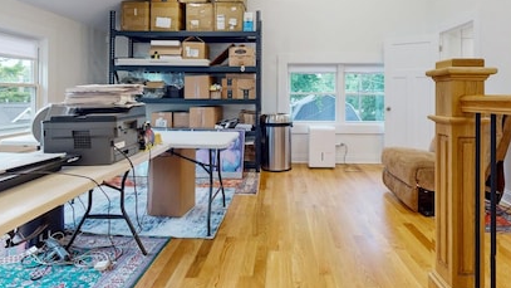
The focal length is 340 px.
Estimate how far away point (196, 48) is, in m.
4.47
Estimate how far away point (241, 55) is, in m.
4.52
